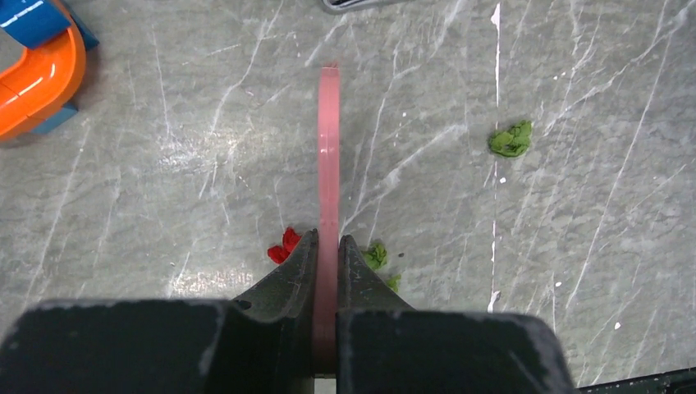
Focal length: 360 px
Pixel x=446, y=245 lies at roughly 365 millimetres from the camera.
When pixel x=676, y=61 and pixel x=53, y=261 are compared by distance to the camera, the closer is pixel x=53, y=261.
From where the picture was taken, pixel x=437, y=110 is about 347 millimetres away.
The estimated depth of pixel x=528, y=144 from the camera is 354 millimetres.
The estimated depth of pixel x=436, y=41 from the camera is 339 millimetres.
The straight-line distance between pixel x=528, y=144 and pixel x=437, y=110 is 99 millimetres.
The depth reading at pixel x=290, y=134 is 320 millimetres.
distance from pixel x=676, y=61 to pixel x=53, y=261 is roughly 663 millimetres
